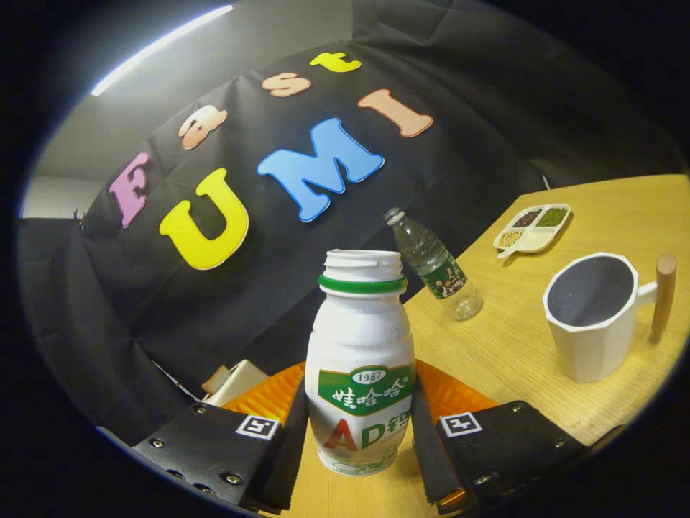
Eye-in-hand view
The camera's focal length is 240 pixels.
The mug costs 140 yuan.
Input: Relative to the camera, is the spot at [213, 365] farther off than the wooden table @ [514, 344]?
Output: yes
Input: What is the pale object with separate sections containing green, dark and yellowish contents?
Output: It is a divided dish holding what appear to be beans or grains.
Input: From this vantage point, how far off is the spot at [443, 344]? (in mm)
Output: 326
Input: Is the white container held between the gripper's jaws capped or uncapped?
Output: The white container is uncapped.
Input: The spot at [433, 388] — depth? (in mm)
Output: 94
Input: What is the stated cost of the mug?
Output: 140 yuan
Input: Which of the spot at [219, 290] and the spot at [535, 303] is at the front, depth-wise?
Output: spot at [535, 303]
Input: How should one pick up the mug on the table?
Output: It should be grasped by its wooden handle and kept upright.
